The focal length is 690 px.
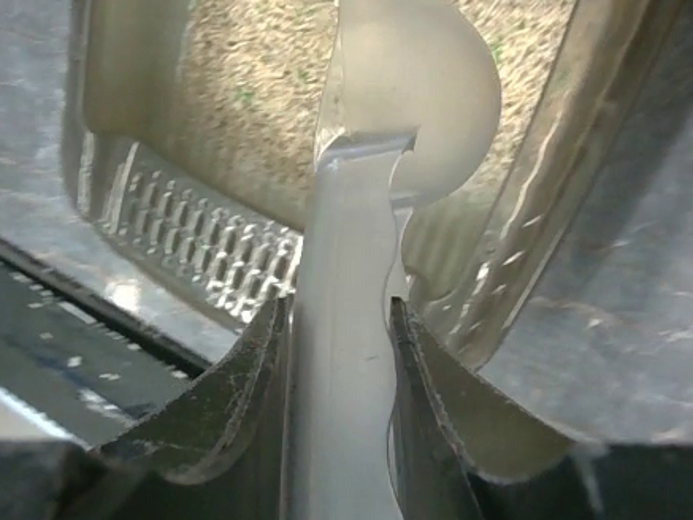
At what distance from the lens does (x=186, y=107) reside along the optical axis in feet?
1.353

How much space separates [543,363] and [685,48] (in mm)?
175

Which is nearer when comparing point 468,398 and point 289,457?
point 468,398

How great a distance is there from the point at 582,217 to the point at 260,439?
289 millimetres

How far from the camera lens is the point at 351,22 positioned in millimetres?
166

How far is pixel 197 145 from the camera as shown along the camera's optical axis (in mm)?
419

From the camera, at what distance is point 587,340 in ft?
1.185

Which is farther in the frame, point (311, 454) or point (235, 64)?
point (235, 64)

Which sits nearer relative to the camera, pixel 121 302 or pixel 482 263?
pixel 482 263

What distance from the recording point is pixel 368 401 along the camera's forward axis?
0.129 meters

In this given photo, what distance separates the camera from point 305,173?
39.3 cm

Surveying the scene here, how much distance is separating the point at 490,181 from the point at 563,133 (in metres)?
0.103

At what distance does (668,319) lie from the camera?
1.117 ft

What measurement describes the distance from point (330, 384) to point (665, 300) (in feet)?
0.863

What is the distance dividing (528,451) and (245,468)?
31 mm

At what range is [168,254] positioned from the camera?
1.190ft

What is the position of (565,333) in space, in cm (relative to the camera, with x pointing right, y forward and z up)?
(11.7, 36.5, -3.9)

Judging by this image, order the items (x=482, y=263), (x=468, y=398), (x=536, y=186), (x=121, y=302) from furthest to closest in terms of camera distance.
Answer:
(x=121, y=302) → (x=482, y=263) → (x=536, y=186) → (x=468, y=398)

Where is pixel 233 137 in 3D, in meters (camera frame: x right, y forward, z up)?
(-0.067, 0.406, 0.073)

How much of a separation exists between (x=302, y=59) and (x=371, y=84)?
0.221 m

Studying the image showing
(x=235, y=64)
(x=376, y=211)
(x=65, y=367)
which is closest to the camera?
(x=376, y=211)

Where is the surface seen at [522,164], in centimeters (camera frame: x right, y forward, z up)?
(6.7, 25.8, 3.7)

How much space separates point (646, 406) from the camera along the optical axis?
14.16 inches
